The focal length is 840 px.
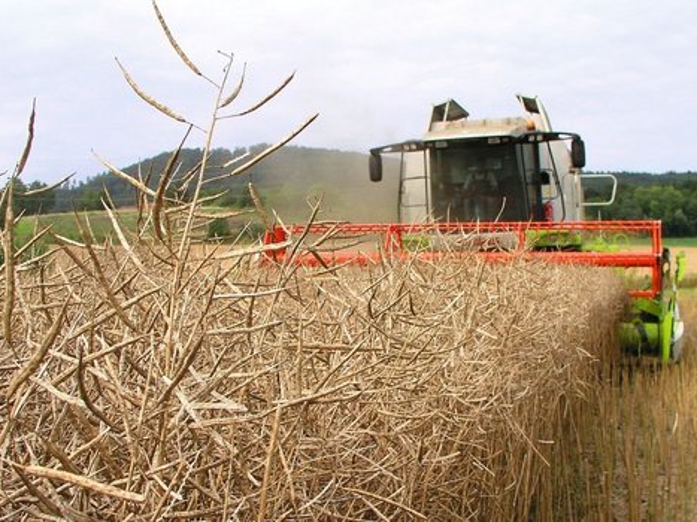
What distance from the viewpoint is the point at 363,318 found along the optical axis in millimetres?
1676

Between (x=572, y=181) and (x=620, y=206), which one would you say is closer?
(x=572, y=181)

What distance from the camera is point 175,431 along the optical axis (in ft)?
3.33

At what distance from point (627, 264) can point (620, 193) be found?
37.3m

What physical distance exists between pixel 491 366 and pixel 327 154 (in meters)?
8.00

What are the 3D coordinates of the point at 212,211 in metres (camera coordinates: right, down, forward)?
(-0.27, -0.10, 1.68)

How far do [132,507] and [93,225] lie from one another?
0.89 meters

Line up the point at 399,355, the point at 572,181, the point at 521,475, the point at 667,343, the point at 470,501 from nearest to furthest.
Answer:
the point at 399,355
the point at 470,501
the point at 521,475
the point at 667,343
the point at 572,181

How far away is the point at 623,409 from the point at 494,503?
4.18m

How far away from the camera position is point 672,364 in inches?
306

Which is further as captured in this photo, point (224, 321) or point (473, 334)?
point (473, 334)

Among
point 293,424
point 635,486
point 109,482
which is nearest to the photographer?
point 109,482

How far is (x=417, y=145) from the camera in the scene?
9.31 metres

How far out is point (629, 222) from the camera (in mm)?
8007

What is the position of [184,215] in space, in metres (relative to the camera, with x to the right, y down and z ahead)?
(-0.29, -0.08, 1.48)

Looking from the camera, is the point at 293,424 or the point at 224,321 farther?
the point at 224,321

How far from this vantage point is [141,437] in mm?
975

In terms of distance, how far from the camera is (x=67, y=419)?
3.87 ft

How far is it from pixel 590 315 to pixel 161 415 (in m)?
4.39

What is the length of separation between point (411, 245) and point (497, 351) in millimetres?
2549

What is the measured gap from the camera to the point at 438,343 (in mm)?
2188

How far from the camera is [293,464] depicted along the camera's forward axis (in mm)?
1256

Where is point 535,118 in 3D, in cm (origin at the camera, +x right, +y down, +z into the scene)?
(277, -212, 1252)
